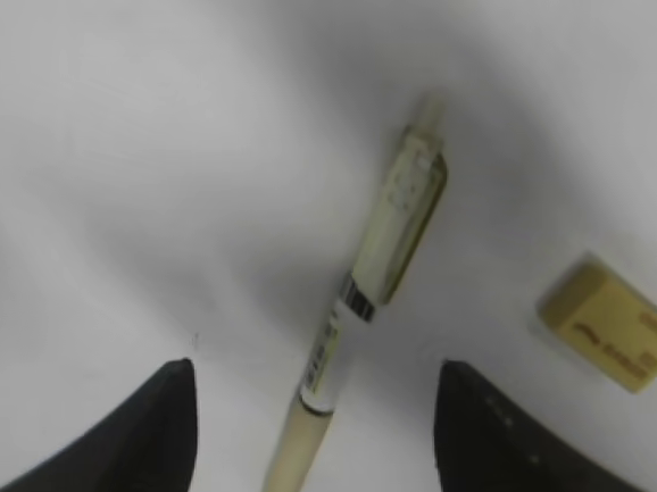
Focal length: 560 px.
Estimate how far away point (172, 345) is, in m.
0.170
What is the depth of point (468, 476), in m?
0.099
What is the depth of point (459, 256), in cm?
16.0
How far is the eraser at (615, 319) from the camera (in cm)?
15.2
